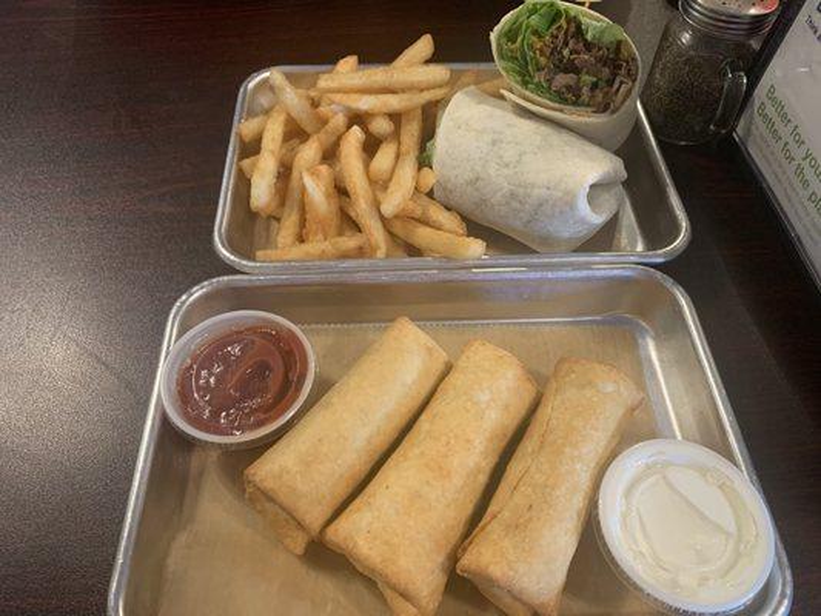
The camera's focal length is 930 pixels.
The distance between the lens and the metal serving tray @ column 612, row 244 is 47cm.
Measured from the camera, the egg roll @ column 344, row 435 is 38cm away.
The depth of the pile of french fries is 44cm.
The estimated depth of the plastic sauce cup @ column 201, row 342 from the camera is 41cm.
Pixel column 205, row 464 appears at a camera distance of 41cm.
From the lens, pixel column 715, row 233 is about 47cm away.
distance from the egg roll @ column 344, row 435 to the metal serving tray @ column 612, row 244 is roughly 18cm
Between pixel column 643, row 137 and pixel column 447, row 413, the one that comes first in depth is pixel column 447, row 413.
